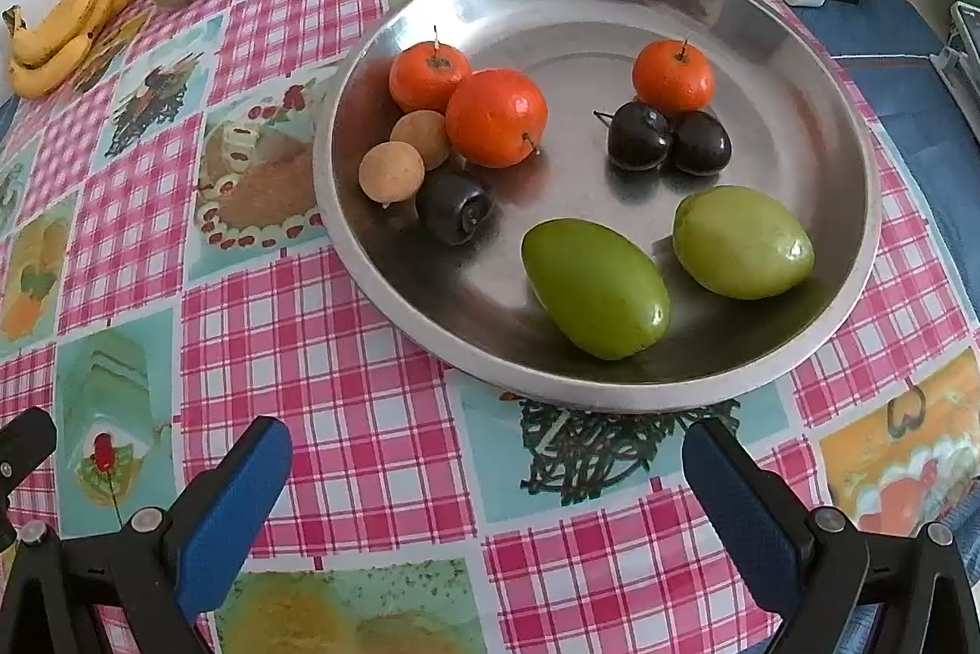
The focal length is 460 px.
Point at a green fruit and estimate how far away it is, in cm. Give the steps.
Position in the image: (597, 284)
Opposite edges: (563, 218), (633, 353)
Size in pixels = √((633 - 563)² + (353 - 218)²) = 152 px
Real size ≈ 4.8 cm
Depth = focal length × real size / size in pixels = 460 × 4.8 / 152 = 14.5 cm
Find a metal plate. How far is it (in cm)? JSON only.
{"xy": [568, 18], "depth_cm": 21.5}
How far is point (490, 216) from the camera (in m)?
0.182
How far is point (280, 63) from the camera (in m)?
0.239
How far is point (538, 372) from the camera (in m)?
0.127
